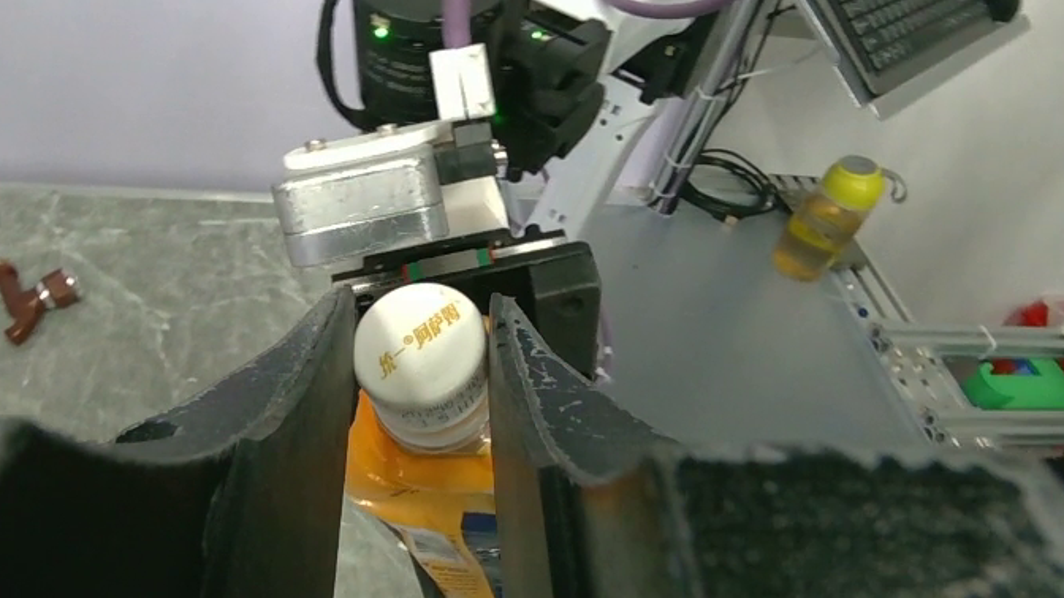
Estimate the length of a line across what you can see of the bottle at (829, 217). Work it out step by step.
True size ≈ 7.0 cm
Opposite edges: (806, 199), (852, 235)
Apparent size = √((852 − 806)² + (235 − 199)²) = 58 px
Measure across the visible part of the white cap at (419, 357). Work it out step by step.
True size ≈ 3.7 cm
Opposite edges: (418, 283), (422, 449)
Apparent size = √((422 − 418)² + (449 − 283)²) = 166 px
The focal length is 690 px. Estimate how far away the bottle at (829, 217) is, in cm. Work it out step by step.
Distance = focal length × true size / apparent size = 690 × 7.0 / 58 = 83.3 cm
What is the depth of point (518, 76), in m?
0.30
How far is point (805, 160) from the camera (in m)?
1.24
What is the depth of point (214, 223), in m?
0.83
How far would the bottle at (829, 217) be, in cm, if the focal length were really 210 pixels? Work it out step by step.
Distance = focal length × true size / apparent size = 210 × 7.0 / 58 = 25.3 cm
